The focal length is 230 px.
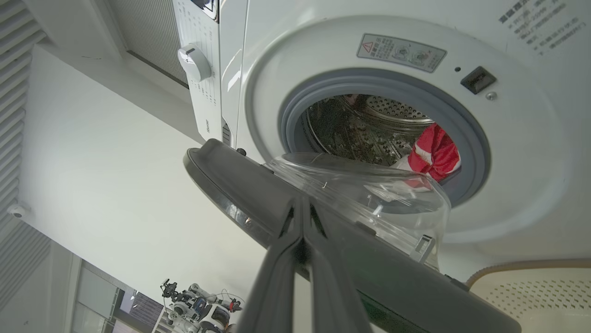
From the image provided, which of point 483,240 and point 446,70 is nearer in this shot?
point 446,70

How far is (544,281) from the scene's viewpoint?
347 millimetres

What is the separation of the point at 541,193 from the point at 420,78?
211 millimetres

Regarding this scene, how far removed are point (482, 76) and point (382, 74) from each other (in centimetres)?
8.9

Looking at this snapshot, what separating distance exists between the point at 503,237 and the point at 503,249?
31 millimetres

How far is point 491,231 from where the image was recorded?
13.88 inches

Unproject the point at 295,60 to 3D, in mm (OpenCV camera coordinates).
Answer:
(2, -152, 272)

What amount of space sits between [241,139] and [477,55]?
1.223 ft

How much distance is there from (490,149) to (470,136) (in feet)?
0.11

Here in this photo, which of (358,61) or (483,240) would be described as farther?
(483,240)

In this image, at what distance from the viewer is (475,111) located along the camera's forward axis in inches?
8.80

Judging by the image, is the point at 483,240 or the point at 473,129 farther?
the point at 483,240

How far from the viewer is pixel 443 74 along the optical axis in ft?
0.69

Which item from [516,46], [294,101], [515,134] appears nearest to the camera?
[516,46]

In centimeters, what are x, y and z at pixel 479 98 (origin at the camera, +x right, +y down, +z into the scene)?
(17.9, -8.4, 21.1)

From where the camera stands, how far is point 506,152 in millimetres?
243

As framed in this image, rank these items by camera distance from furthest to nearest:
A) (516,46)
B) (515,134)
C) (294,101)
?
1. (294,101)
2. (515,134)
3. (516,46)

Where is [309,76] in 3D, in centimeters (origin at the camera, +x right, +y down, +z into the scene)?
(1.8, -13.7, 28.2)

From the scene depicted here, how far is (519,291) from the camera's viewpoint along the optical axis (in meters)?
0.38

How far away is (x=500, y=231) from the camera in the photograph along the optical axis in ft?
1.13

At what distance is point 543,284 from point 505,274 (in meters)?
0.05

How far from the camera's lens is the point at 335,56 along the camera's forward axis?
247 mm

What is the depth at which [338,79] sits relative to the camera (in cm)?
26.8
